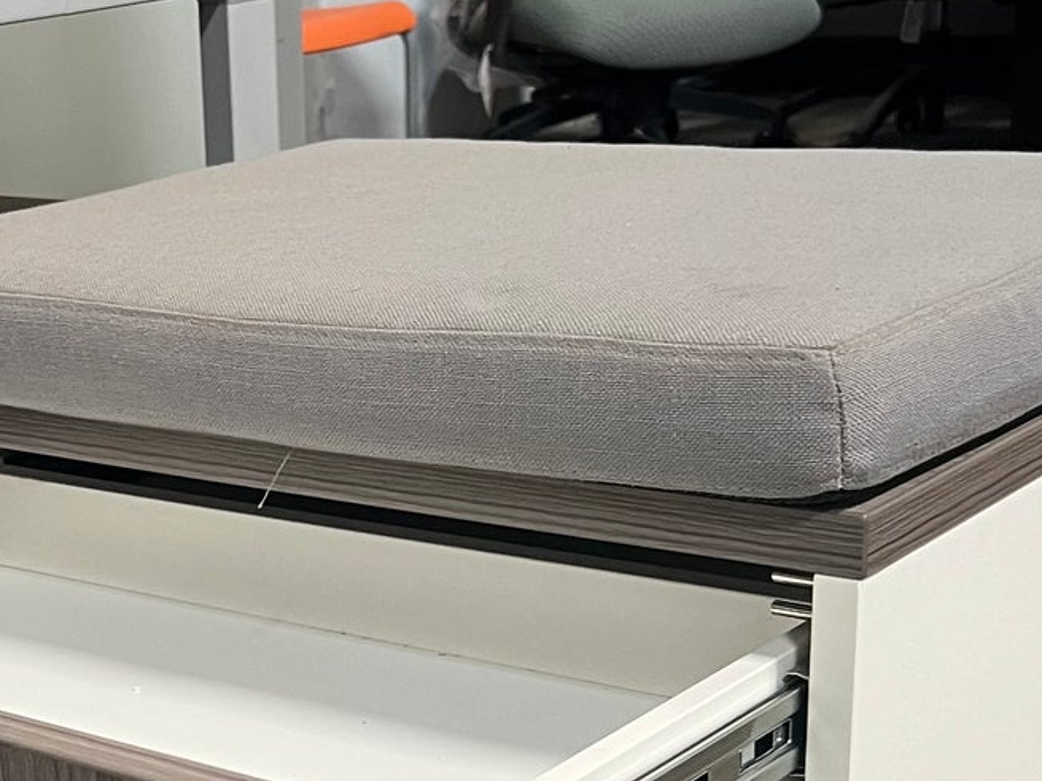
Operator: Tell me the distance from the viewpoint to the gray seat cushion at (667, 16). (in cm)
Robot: About 424.2 cm.
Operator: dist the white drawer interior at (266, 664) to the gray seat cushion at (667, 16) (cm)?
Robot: The distance is about 272.6 cm.
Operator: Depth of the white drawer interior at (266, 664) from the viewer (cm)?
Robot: 177.3 cm, roughly.
